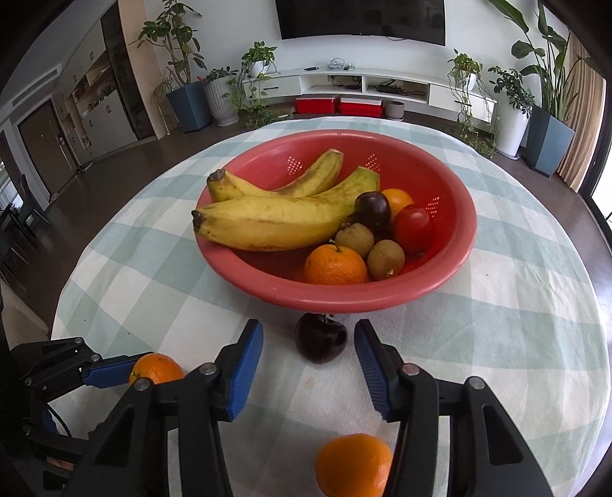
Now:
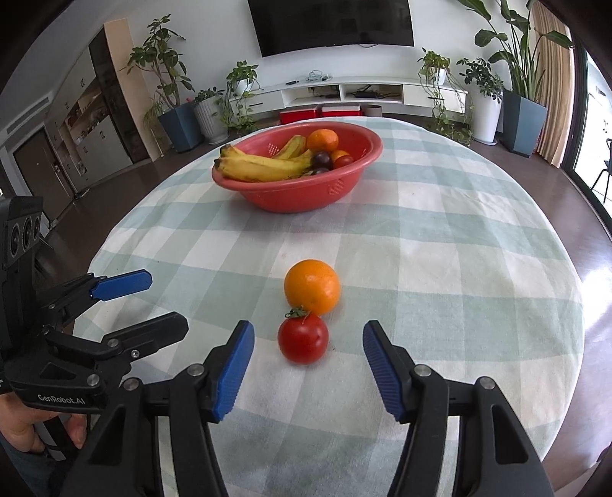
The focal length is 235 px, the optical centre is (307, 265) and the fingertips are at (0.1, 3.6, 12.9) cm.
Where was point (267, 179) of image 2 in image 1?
[286, 244]
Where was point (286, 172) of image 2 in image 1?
[318, 228]
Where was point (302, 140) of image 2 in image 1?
[339, 159]
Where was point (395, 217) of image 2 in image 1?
[468, 323]
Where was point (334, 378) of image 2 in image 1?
out of view
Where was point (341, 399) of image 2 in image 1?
out of view
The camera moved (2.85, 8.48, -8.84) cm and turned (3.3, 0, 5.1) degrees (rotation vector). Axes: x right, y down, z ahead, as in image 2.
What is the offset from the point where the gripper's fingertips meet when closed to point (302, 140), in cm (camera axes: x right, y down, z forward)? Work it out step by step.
Same point in image 1: (339, 159)
Lens distortion: too large to triangulate
Estimated depth: about 29.4 cm
Right of the camera: about -0.7 cm
Down from the camera: about -17.3 cm
Offset = (right, down, depth) - fingertips = (-0.7, -17.3, 29.4) - (0.1, 3.6, 12.9) = (-0.8, -20.9, 16.5) cm
Between the fingers? no
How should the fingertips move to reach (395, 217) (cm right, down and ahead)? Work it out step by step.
Same point in image 1: (468, 323)
Lens distortion: too large to triangulate
Estimated depth: about 21.7 cm
Right of the camera: about 8.7 cm
Down from the camera: about -4.7 cm
Offset = (right, down, depth) - fingertips = (8.7, -4.7, 21.7) - (0.1, 3.6, 12.9) = (8.6, -8.3, 8.8) cm
Between the fingers? no
